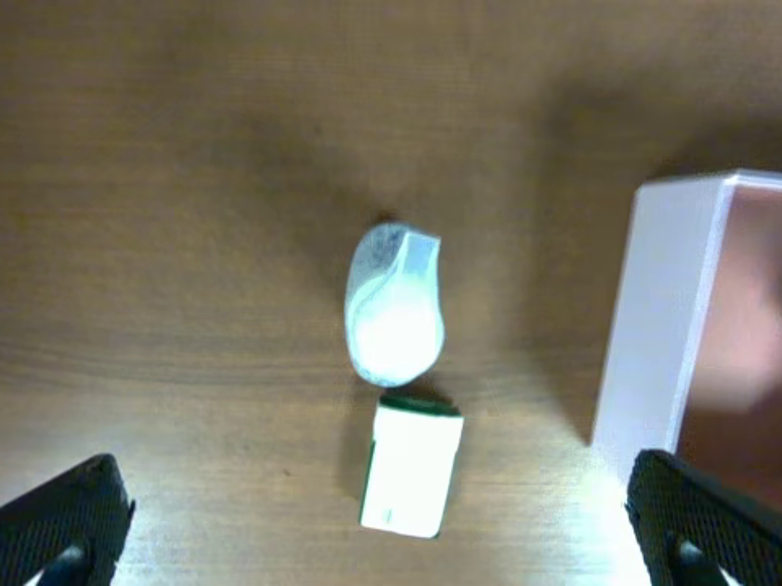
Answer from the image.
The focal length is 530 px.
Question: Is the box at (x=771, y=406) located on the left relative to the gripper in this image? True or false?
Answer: False.

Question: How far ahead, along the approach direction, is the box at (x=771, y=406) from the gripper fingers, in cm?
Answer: 23.2 centimetres.

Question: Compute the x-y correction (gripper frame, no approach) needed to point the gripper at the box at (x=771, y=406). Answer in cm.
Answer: Right 27.6 centimetres / down 16.5 centimetres.

